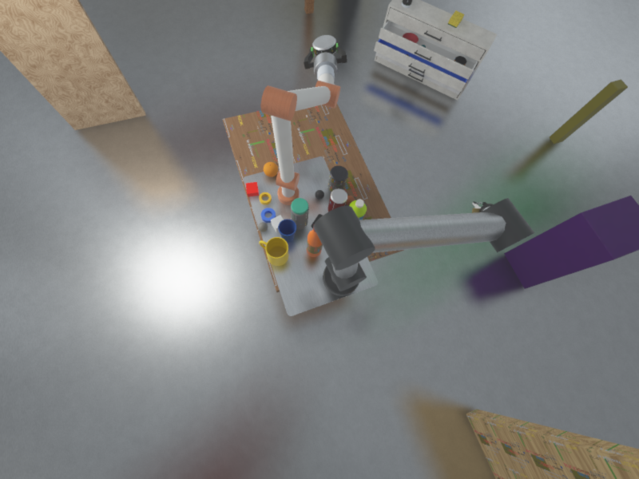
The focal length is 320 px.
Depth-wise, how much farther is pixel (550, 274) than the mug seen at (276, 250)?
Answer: about 0.52 m
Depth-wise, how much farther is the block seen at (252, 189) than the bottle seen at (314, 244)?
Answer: about 0.19 m
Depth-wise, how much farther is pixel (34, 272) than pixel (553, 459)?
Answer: about 0.66 m
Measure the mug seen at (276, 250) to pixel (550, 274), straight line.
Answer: about 1.55 m
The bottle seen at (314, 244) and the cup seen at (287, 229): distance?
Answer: about 0.19 m
